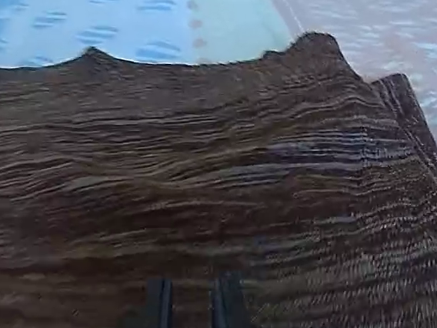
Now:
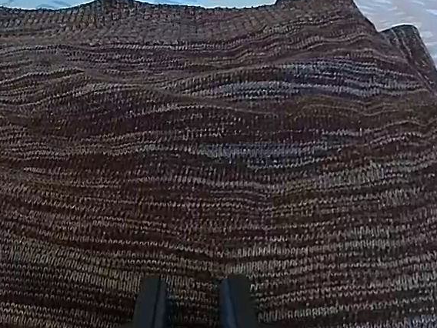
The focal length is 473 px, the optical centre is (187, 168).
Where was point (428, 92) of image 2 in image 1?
[420, 160]
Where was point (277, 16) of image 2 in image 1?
[263, 77]
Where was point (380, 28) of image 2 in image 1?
[369, 78]
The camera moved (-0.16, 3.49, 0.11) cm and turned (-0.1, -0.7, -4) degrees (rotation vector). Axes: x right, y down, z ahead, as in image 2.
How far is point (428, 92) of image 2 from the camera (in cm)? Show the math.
Same point in image 1: (420, 160)
Lens distortion: too large to triangulate
Depth by eye ≈ 16.6 cm
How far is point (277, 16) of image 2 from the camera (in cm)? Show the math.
Same point in image 1: (263, 77)
Lens distortion: too large to triangulate
Depth by eye ≈ 23.0 cm
